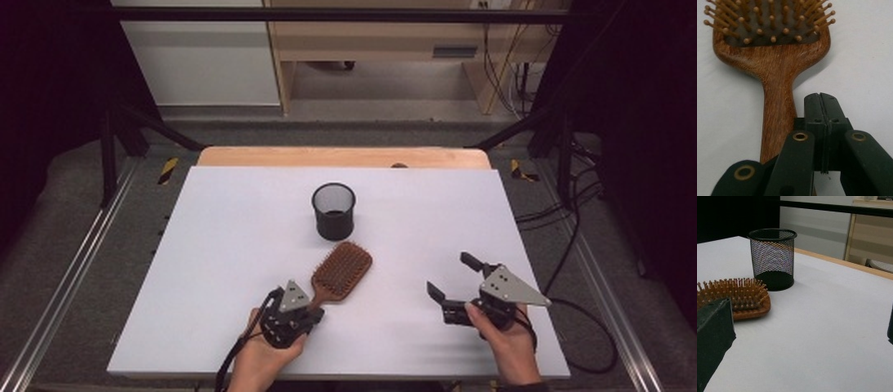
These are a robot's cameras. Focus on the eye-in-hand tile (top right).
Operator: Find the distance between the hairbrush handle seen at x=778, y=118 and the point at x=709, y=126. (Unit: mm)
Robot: 49mm
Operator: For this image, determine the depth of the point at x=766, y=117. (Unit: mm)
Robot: 88mm
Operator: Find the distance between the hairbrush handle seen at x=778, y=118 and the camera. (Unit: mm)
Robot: 87mm
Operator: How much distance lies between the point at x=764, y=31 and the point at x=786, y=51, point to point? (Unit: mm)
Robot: 18mm
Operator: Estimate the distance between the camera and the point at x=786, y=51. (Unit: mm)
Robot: 104mm
